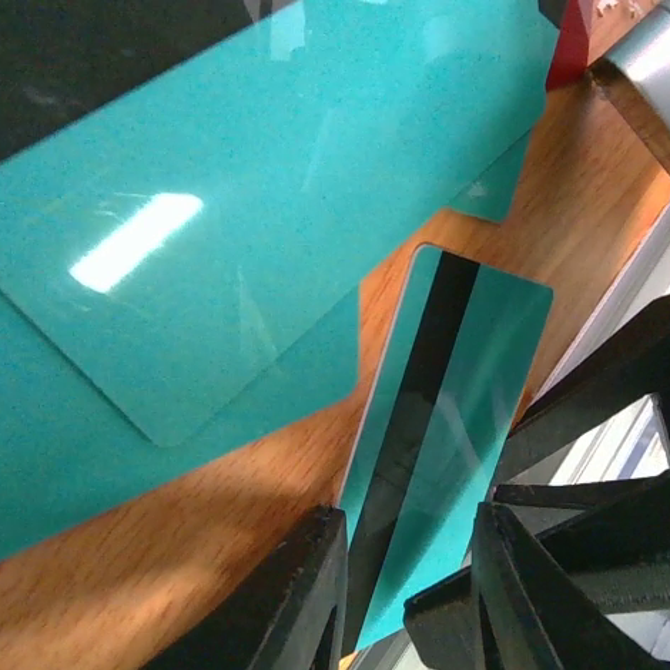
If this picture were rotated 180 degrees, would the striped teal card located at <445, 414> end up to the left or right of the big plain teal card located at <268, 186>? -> left
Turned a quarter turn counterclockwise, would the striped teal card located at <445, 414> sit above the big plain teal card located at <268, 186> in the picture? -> yes
